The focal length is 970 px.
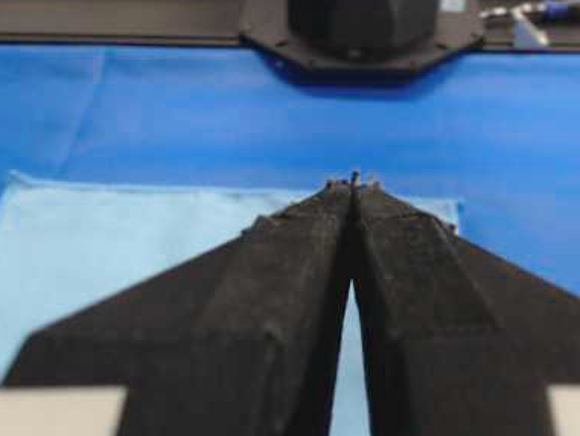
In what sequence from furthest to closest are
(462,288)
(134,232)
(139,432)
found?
1. (134,232)
2. (462,288)
3. (139,432)

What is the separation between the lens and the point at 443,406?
0.09 m

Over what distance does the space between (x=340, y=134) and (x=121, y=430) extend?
1.941 feet

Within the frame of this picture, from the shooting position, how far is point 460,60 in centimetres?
74.3

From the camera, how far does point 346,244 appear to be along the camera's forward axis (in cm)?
14.9

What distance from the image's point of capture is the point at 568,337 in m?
0.09

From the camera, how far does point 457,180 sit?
61.4 centimetres

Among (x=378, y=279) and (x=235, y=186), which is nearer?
(x=378, y=279)

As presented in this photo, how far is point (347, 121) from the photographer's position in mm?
674

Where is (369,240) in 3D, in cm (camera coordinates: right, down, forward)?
(1.1, 0.3, 12.9)

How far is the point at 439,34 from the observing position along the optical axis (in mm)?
727

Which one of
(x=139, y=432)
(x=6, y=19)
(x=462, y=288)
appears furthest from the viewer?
(x=6, y=19)

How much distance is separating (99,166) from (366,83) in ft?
0.67

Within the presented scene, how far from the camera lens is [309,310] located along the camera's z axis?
0.11 m

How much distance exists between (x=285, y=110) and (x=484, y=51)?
0.592ft

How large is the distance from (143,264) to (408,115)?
0.23 meters

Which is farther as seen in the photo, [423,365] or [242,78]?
[242,78]

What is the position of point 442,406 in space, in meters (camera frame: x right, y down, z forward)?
(0.013, 0.017, 0.086)

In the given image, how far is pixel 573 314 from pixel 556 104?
62.4 cm

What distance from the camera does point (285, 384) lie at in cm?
9.8

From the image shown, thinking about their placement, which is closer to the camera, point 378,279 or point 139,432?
point 139,432

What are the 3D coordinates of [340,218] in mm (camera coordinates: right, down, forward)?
(7, 0, 141)

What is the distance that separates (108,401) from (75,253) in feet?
1.63
